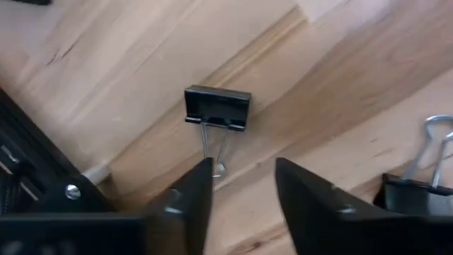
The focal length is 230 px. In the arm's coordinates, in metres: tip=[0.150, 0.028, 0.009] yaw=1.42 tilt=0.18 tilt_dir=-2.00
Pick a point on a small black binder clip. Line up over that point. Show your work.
Small black binder clip: at (217, 108)
Where the gripper would land: (253, 146)
Gap right in the picture ≈ -0.020 m
Gap up in the picture ≈ 0.024 m
Picture right, in the arm's axes = (cos(yaw), sin(yaw)) = (cos(1.42), sin(1.42)) = (0.150, 0.989)
Picture up, in the arm's axes = (-sin(yaw), cos(yaw)) = (-0.989, 0.150)
Move = gap right × picture right + gap up × picture up = -0.020 × (0.150, 0.989) + 0.024 × (-0.989, 0.150) = (-0.027, -0.016) m
Goal = tip + move = (0.150, 0.028) + (-0.027, -0.016) = (0.123, 0.012) m
Distance to move = √((-0.027)² + (-0.016)²) = 0.031 m
Lined up to begin with (within 0.02 m)? 0.031 ≥ 0.02, so no
